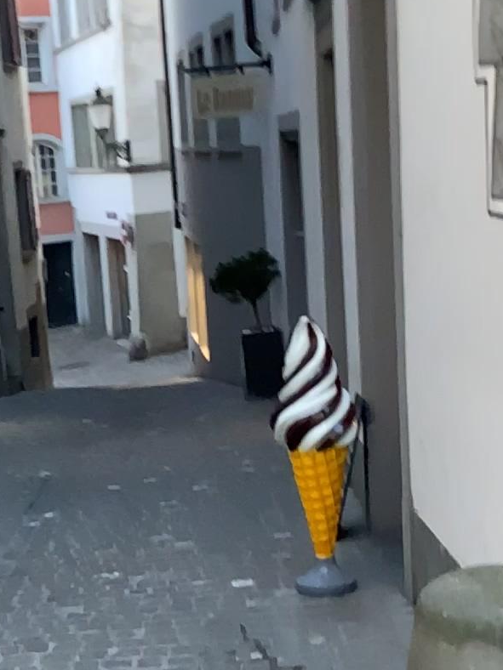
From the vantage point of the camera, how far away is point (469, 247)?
324 centimetres

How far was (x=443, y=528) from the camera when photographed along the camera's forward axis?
3758 millimetres

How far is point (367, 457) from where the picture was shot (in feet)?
15.9

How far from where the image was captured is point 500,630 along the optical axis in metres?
2.64

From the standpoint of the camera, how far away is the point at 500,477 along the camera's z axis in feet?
9.39

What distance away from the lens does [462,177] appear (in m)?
3.30
